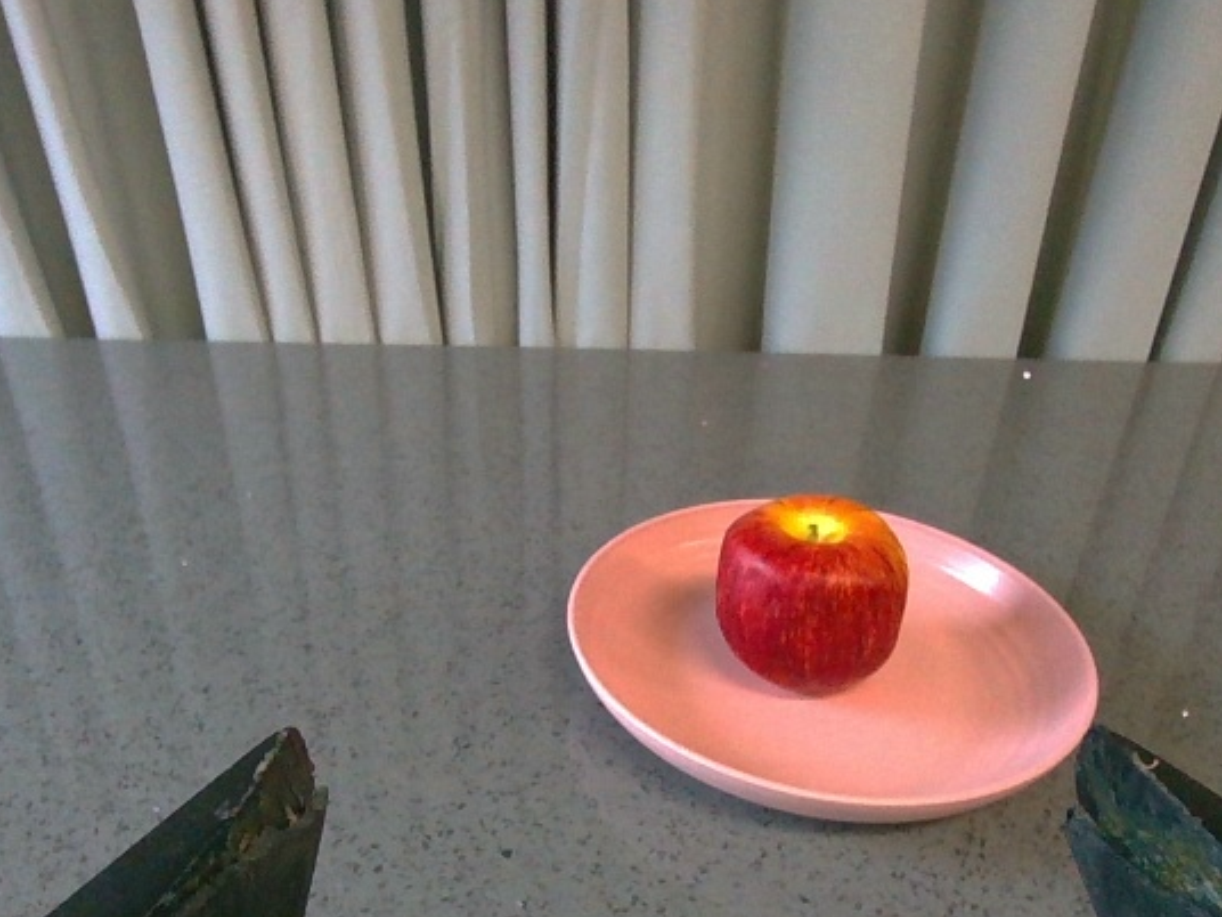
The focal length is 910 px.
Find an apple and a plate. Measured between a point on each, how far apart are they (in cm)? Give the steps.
Apple: pixel (812, 564), depth ~ 30.6 cm
Plate: pixel (986, 696), depth ~ 33.5 cm
Difference in the image plane ~ 8.7 cm
Depth difference = 33.5 - 30.6 = 2.9 cm
Total distance = sqrt(difference in the image plane**2 + depth difference**2) = sqrt(8.7**2 + 2.9**2) = 9.2 cm
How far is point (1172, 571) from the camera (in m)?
0.439
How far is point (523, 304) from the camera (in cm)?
71.1
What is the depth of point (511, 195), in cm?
67.4
